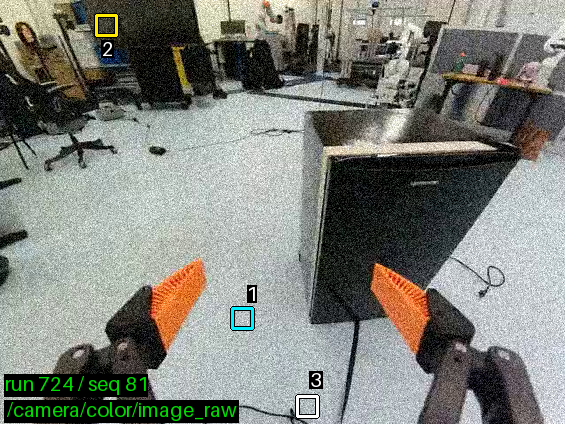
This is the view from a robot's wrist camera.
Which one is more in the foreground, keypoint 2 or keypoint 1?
keypoint 1

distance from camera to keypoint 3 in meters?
0.73

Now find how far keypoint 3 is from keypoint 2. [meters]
4.88

